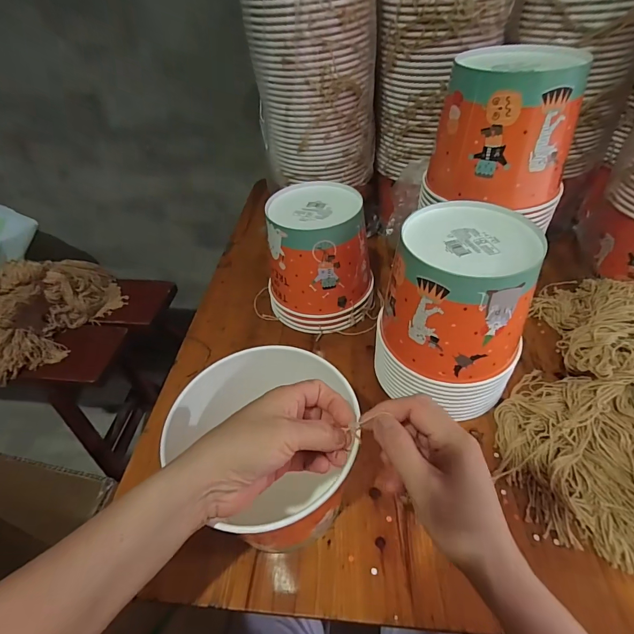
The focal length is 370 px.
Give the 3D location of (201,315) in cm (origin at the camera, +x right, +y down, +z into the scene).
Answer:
(-18.5, -0.2, 59.9)

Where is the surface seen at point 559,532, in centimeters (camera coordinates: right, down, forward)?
(22.8, 20.3, 35.2)

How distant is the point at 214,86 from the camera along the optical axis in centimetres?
82.8

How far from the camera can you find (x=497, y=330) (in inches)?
13.89

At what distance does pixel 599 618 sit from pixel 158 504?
0.376 meters

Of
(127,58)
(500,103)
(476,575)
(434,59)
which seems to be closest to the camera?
(476,575)

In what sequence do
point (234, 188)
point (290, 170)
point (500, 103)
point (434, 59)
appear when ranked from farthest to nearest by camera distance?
point (234, 188) → point (290, 170) → point (434, 59) → point (500, 103)

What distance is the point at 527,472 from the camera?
388mm

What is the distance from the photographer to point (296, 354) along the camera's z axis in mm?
360

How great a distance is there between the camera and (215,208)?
0.978 metres

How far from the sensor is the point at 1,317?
76.3 centimetres

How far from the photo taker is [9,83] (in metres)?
0.767

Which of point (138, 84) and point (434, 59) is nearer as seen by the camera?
point (434, 59)

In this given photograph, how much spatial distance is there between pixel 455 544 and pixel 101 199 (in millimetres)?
1039

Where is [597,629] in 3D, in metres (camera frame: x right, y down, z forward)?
(0.236, 0.263, 0.315)

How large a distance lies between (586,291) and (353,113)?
42.7cm

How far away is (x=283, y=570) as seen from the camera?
13.90 inches

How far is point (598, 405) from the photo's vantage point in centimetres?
39.4

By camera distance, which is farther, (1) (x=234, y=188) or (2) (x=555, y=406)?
(1) (x=234, y=188)

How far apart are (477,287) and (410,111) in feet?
1.093

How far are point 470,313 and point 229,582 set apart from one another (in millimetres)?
338

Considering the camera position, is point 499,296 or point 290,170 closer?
point 499,296

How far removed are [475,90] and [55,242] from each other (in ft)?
3.351
